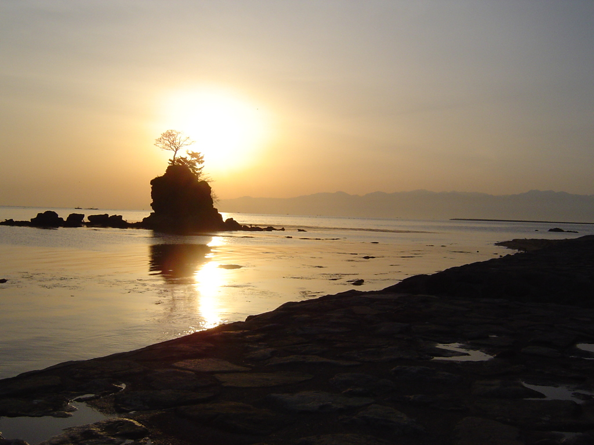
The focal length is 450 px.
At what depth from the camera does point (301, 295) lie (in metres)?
12.4

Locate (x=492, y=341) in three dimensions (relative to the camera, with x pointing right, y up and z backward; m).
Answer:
(2.53, -1.54, -5.80)

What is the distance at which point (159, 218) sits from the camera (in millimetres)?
74750

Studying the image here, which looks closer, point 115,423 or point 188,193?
point 115,423

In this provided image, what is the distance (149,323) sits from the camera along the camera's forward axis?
858 centimetres

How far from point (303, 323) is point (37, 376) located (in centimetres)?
363

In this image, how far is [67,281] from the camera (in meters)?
14.1

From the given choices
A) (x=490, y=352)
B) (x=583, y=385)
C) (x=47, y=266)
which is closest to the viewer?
(x=583, y=385)

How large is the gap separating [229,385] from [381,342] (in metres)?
2.30

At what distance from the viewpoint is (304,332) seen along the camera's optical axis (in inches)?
249

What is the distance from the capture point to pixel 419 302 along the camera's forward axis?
8.18m

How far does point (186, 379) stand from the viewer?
4340 mm

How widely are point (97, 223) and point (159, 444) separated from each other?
79909mm

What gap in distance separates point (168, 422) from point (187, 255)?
22.1 meters

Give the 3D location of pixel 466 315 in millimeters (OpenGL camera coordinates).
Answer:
(2760, -1515, -7289)

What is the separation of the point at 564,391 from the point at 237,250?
2698 cm

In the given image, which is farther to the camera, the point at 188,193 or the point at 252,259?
the point at 188,193

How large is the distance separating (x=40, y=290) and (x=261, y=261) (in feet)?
37.8

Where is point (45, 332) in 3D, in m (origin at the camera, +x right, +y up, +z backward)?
(-4.34, -1.91, -7.73)

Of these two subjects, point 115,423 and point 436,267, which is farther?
point 436,267

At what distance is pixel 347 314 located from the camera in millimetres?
7312

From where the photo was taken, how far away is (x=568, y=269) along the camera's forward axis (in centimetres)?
1080

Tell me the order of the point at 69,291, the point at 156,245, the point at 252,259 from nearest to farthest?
1. the point at 69,291
2. the point at 252,259
3. the point at 156,245
